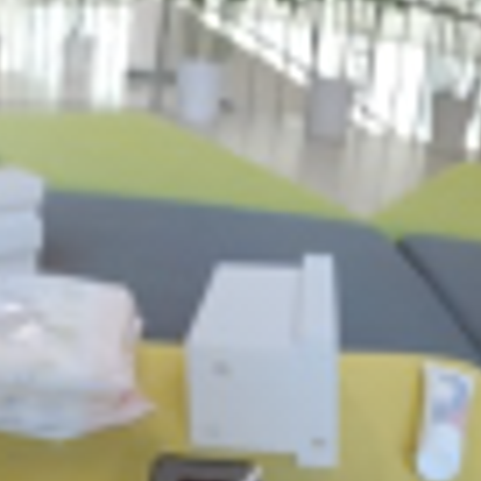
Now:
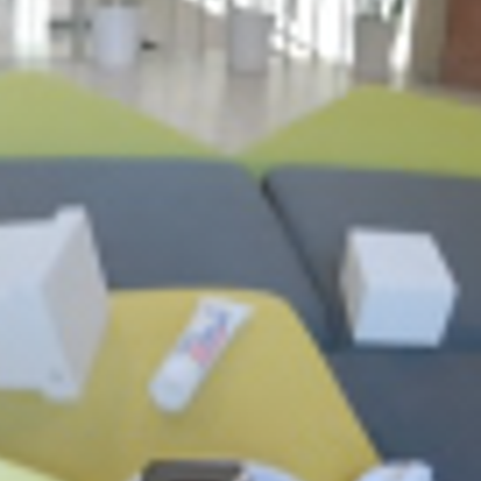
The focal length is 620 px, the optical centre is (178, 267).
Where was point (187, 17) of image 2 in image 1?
[266, 80]
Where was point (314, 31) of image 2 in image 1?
[390, 105]
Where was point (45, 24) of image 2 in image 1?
[123, 74]
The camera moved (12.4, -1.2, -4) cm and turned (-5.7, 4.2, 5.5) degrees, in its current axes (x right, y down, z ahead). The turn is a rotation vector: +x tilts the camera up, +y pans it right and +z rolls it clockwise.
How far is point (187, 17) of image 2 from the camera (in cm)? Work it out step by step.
In image 1: (266, 80)
Lens distortion: too large to triangulate
Depth by eye: about 476.8 cm
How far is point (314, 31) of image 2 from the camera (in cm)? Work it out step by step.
In image 1: (390, 105)
Lens distortion: too large to triangulate
Depth by eye: about 485.9 cm
